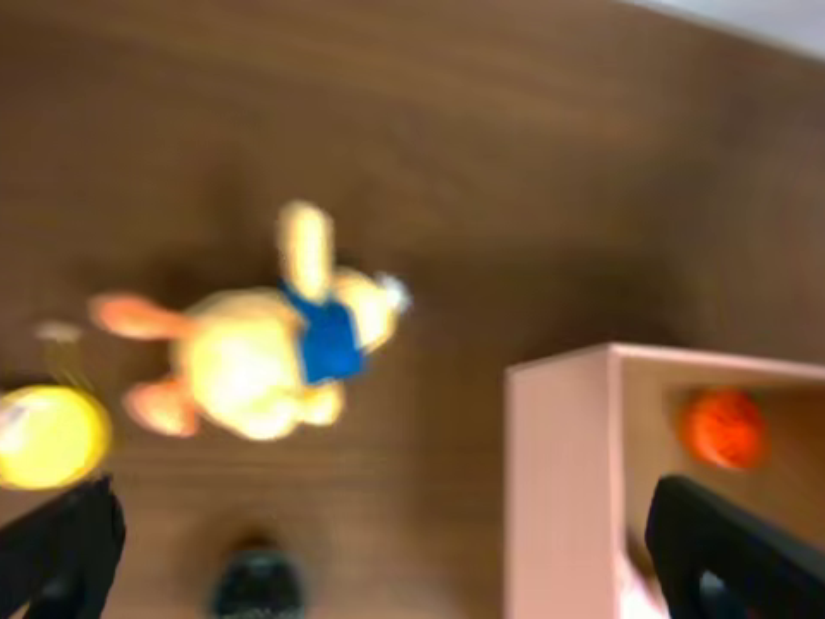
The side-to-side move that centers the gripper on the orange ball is 8.9 in right.
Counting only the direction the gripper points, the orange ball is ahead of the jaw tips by 9.2 in.
